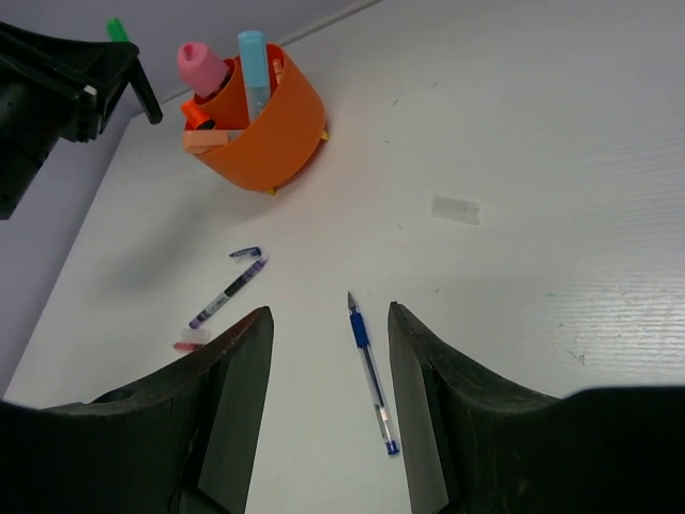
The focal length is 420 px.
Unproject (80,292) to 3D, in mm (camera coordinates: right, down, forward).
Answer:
(-420, 52, 668)

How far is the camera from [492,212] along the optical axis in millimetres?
334

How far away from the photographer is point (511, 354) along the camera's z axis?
28.2cm

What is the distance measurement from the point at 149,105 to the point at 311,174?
0.179 metres

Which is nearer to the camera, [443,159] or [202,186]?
[443,159]

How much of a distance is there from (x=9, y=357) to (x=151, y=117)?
0.548 metres

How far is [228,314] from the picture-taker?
45.4cm

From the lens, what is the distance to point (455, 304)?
0.319 m

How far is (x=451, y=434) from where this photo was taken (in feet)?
0.199

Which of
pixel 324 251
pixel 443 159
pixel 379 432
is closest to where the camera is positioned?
pixel 379 432

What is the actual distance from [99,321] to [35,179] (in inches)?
13.43

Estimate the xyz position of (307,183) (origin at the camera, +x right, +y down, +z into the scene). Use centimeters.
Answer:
(-4.1, -8.5, 47.3)

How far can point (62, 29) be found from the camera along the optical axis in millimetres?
739

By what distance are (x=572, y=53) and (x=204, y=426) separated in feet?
1.346

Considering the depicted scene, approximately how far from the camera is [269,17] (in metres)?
0.653

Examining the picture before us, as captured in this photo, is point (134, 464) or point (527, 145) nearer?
point (134, 464)

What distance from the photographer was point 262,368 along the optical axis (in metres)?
0.129

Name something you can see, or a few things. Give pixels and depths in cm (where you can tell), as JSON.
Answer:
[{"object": "cup", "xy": [273, 129], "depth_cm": 41.9}, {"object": "blue pen", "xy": [369, 375], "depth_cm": 32.9}, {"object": "small clear scrap", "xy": [455, 210]}, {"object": "orange marker", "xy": [195, 110], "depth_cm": 43.8}, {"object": "light-blue marker", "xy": [254, 64], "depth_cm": 38.1}]
